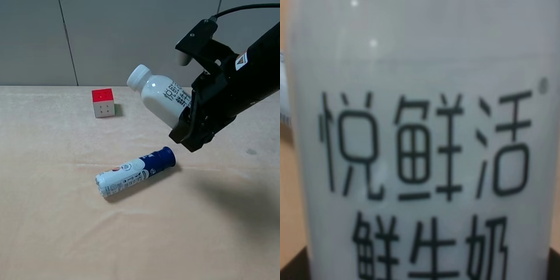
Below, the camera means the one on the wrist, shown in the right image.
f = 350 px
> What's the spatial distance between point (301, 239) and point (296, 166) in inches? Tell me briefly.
~2.3 inches
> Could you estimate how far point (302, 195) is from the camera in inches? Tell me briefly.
Looks like 10.6 inches.
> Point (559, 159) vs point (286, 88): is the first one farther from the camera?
yes
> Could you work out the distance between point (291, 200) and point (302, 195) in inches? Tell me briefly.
It's about 0.6 inches.
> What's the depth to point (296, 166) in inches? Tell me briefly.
The depth is 11.3 inches.
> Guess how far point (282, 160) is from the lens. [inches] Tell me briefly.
Maybe 11.2 inches.
